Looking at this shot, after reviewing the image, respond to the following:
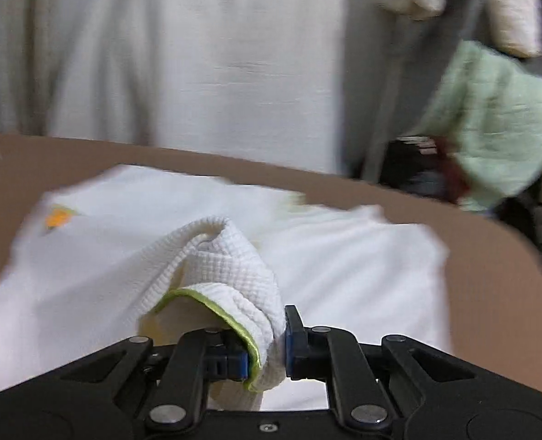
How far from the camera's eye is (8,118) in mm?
967

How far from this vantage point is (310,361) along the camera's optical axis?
9.0 cm

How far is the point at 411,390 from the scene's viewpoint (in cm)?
6.3

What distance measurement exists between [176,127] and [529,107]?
1.151m

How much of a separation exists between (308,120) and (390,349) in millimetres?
852

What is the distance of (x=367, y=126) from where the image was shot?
3.389 ft

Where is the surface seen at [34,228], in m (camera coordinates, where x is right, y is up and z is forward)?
(-0.324, -0.007, 0.376)

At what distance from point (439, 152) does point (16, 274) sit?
47.30 inches

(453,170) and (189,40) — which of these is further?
(453,170)

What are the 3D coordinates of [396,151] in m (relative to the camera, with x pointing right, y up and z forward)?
(0.426, 0.235, 1.064)

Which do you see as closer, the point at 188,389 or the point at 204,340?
the point at 188,389

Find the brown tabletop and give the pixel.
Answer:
(501, 278)

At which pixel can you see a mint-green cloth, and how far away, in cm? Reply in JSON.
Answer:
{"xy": [497, 122], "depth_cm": 92.1}

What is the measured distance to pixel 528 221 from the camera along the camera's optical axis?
1.064 m

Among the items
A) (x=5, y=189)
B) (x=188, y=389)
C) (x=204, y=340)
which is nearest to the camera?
(x=188, y=389)

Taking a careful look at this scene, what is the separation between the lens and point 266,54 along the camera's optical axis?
0.803 metres

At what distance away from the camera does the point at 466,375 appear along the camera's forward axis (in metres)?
0.064

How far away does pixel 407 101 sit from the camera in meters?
0.956

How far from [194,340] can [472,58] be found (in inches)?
46.38
